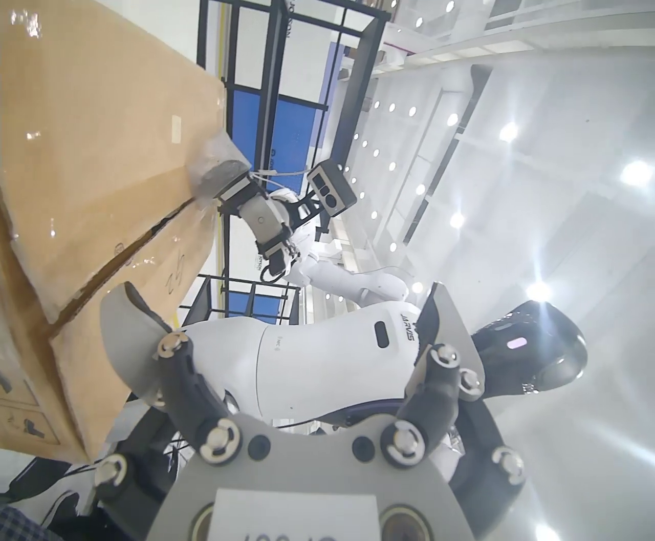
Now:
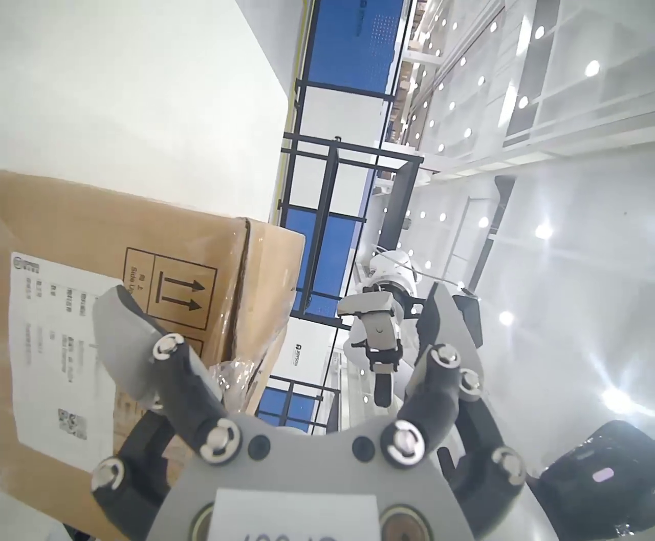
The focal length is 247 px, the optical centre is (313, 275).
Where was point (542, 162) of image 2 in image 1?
[521, 53]
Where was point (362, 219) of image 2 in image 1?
[323, 106]
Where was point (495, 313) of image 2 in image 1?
[447, 214]
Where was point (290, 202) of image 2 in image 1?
[236, 81]
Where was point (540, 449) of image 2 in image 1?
[467, 329]
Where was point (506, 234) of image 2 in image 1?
[471, 134]
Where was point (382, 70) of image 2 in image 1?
out of view
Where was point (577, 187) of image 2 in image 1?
[549, 86]
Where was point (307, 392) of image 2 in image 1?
[271, 292]
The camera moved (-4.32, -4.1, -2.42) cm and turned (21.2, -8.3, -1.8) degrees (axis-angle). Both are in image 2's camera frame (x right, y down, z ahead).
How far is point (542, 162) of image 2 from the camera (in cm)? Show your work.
Match in image 1: (521, 53)
Lens distortion: too large to triangulate
Estimated depth ≈ 404.1 cm
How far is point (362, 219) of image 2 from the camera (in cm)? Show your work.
Match in image 1: (323, 106)
Lens distortion: small
With the camera's turn undone = (323, 106) rotated by (-21.2, 8.3, 1.8) degrees = (359, 217)
Parallax in x = 359 - 362 = -3 px, too small to triangulate
Estimated depth ≈ 308.0 cm
